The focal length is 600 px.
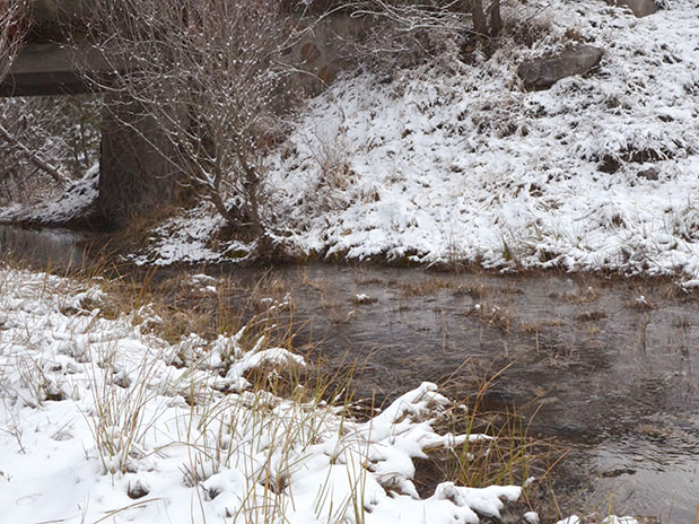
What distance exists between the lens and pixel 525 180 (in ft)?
29.5

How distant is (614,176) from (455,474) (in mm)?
7038

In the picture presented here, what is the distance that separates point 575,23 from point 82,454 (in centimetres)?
1163

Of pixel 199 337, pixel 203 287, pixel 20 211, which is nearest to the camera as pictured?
pixel 199 337

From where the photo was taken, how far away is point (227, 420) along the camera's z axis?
9.83 ft

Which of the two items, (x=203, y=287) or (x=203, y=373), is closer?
(x=203, y=373)

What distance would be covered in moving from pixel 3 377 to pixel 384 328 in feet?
10.4

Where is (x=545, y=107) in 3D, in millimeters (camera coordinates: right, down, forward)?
(3358, -2634, 10172)

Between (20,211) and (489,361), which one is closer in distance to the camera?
(489,361)

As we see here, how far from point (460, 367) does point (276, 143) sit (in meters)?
9.10

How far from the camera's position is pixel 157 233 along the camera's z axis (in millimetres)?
11158

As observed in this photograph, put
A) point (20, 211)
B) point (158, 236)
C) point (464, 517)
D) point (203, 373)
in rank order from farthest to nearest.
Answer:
point (20, 211) → point (158, 236) → point (203, 373) → point (464, 517)

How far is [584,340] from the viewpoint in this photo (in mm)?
4862

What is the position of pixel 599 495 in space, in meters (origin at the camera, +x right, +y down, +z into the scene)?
(1.10, 1.03, 2.62)

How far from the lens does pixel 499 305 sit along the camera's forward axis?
6020 mm

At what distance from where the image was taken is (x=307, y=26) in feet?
42.2

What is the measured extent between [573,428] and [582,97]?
8.09 meters

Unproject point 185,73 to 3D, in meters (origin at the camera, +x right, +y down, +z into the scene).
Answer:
(-2.26, -2.60, 8.25)

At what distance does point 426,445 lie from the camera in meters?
2.98

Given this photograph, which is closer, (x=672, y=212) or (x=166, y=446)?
(x=166, y=446)

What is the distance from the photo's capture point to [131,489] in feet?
7.90

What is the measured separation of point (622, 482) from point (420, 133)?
29.1 ft

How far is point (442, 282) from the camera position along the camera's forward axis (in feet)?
23.6
